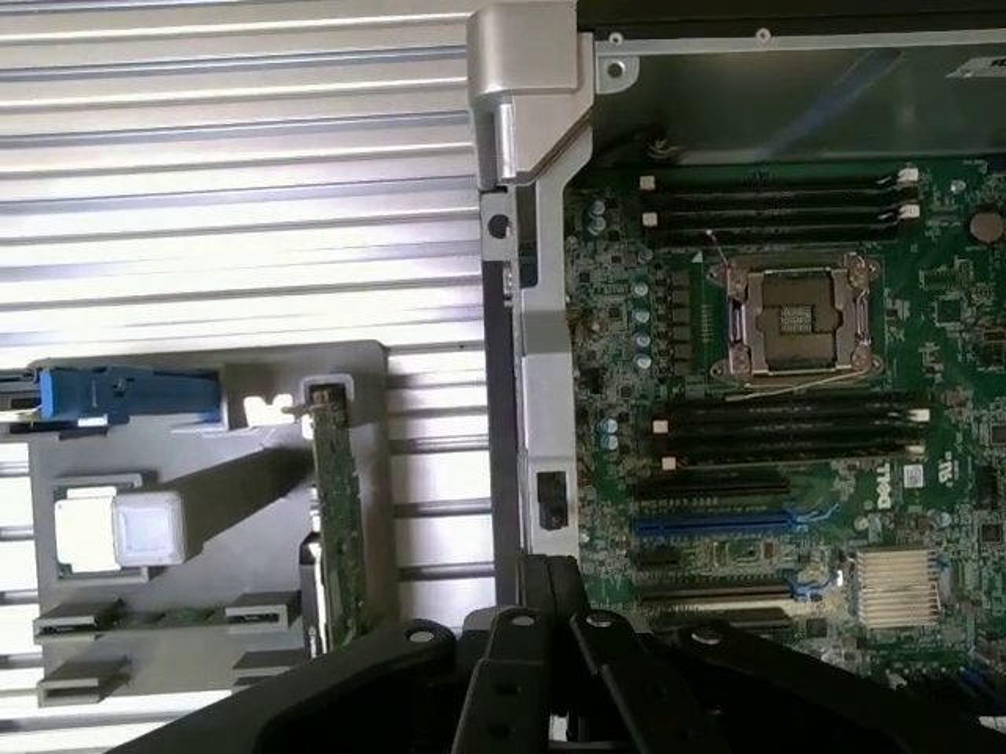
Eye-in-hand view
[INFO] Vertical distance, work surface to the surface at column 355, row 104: 0.0 cm.
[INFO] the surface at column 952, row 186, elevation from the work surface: 2.3 cm.
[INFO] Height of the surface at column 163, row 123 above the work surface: 0.0 cm.
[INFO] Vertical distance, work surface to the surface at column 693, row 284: 2.2 cm.
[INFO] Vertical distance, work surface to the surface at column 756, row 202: 2.4 cm.
